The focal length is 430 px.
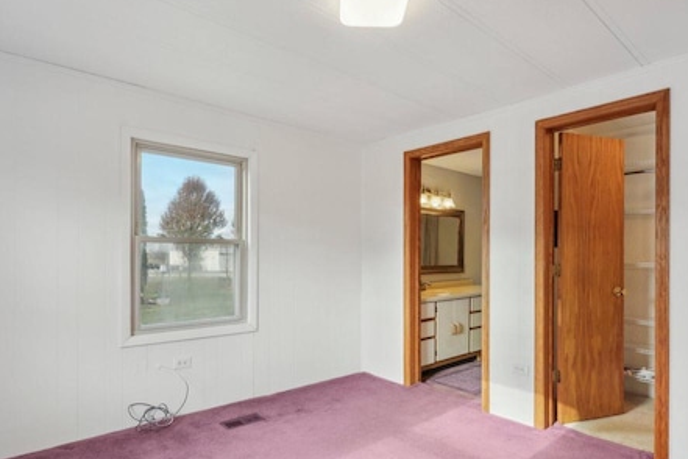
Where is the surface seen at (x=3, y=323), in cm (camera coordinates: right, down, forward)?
(-200, 56, 247)

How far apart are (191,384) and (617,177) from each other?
12.3 ft

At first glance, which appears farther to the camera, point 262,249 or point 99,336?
point 262,249

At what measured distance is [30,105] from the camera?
8.72 feet

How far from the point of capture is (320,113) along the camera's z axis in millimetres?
3633

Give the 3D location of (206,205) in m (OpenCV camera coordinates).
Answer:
(-1.11, -0.19, 3.49)

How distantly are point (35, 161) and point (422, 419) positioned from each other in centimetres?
313

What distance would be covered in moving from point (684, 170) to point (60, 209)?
12.3 feet

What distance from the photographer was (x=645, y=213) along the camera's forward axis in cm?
400

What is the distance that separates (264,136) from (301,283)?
135 centimetres

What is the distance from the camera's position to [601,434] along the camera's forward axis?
2.96 m

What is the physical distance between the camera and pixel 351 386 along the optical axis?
3991mm

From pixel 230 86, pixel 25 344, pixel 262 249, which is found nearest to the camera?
pixel 25 344

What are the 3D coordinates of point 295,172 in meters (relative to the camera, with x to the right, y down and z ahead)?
(-0.45, -0.51, 4.03)

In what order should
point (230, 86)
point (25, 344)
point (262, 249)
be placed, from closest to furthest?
1. point (25, 344)
2. point (230, 86)
3. point (262, 249)

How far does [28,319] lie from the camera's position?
256 cm

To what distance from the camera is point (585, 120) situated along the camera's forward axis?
9.94 feet

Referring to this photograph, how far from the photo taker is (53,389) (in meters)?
2.62

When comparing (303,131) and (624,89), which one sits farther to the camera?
(303,131)

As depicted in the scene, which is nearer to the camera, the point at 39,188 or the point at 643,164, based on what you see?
the point at 39,188

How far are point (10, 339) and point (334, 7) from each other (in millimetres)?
2589

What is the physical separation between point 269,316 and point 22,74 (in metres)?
2.38

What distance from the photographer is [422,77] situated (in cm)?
290
